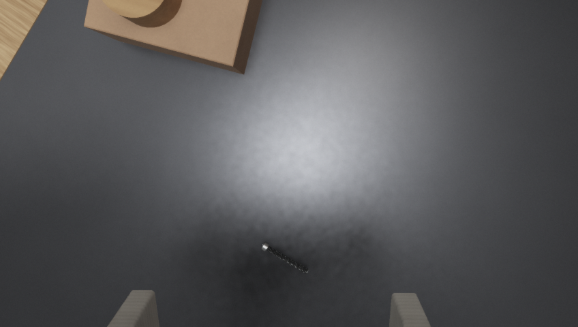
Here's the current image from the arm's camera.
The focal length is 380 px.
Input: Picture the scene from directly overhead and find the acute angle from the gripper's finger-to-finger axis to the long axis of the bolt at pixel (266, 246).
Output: 31 deg
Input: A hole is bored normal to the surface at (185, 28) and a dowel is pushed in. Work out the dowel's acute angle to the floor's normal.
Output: 0 deg
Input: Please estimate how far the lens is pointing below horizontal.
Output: 83 deg
